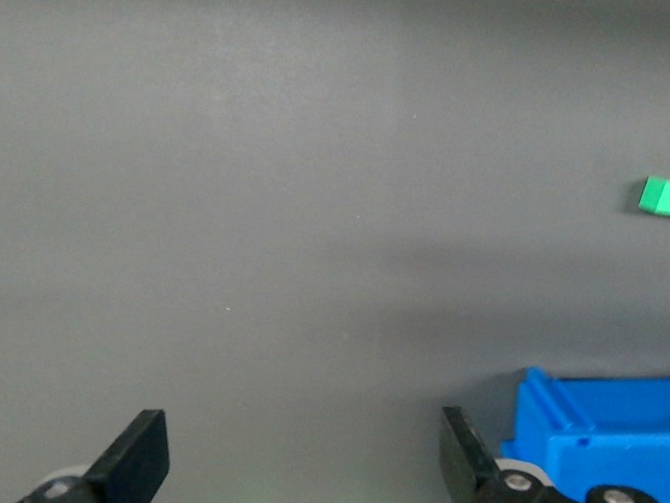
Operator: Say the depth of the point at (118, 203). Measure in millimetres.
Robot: That's 592 mm.
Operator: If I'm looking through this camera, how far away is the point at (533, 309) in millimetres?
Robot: It's about 599 mm away.
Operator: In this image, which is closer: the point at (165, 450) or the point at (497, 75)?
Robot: That would be the point at (165, 450).
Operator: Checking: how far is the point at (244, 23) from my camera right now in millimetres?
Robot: Approximately 531 mm.
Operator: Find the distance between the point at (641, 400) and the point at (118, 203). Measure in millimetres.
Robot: ~692 mm
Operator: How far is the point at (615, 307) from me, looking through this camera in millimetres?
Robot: Looks like 593 mm.
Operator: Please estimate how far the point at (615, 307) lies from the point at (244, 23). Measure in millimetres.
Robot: Estimated: 571 mm.
